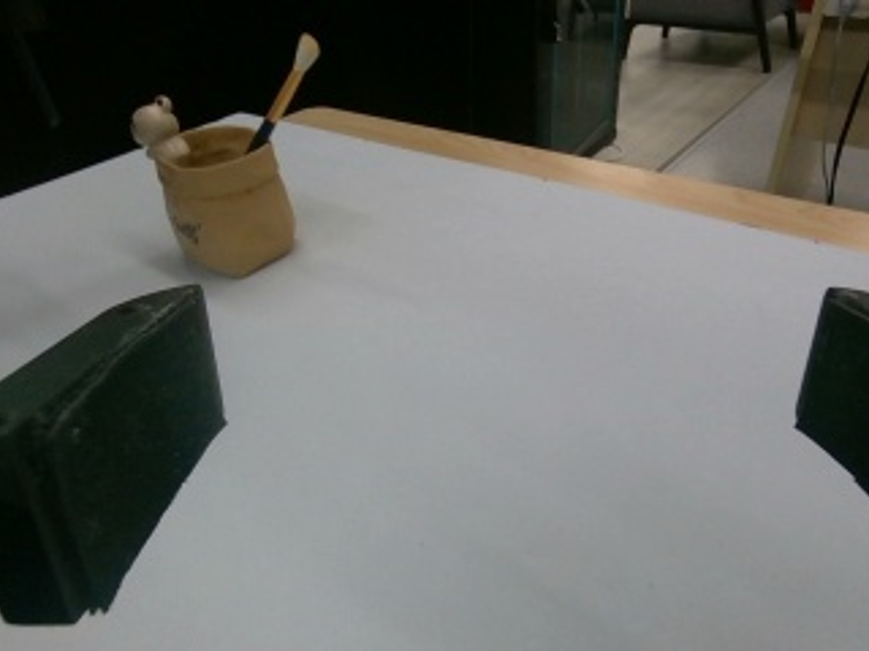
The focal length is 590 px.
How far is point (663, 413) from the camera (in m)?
0.270
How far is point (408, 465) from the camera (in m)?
0.255
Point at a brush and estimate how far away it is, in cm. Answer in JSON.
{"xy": [308, 47], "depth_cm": 33.9}
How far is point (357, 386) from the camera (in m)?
0.298
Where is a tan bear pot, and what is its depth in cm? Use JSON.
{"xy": [224, 188], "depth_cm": 34.9}
